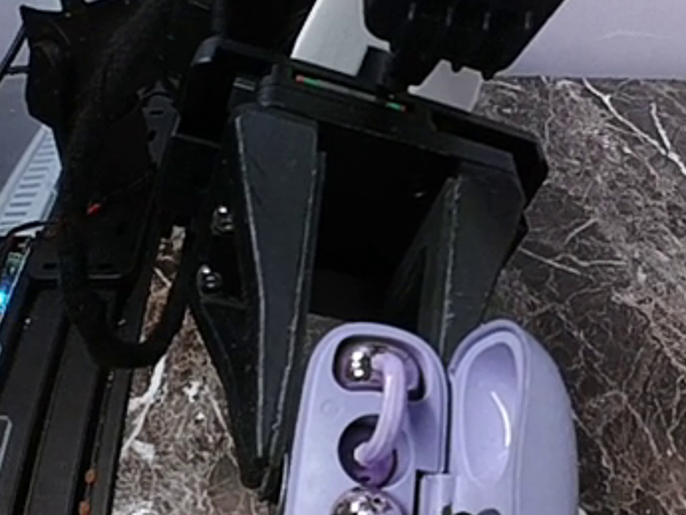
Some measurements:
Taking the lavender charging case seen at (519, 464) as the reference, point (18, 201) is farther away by 34 centimeters.
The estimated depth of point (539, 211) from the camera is 44 centimeters.
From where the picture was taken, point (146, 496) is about 29 centimeters away.
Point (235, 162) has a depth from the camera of 15 centimeters.
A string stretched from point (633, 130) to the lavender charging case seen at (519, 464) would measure 49 centimeters.
